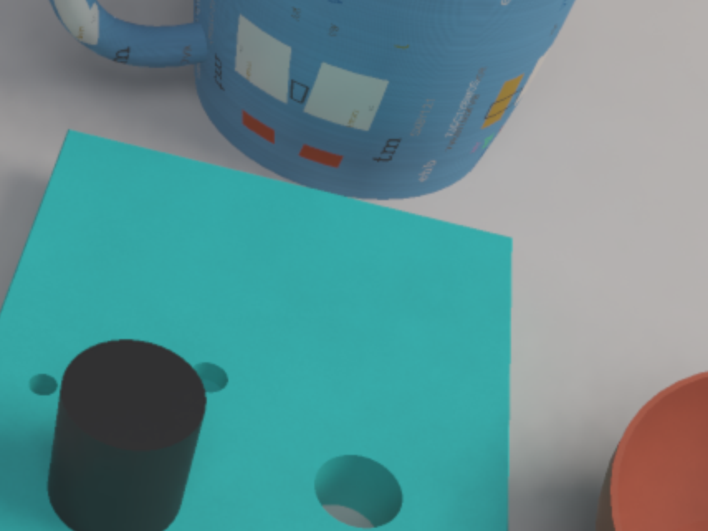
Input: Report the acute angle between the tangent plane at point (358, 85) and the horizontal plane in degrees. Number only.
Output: 85
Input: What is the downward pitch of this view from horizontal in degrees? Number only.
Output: 41
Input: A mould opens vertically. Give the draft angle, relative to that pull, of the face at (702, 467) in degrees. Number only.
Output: 37
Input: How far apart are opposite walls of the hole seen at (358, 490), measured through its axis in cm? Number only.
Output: 2
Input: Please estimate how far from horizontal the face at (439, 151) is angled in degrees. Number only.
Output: 81
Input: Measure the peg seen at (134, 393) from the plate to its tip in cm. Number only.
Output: 3
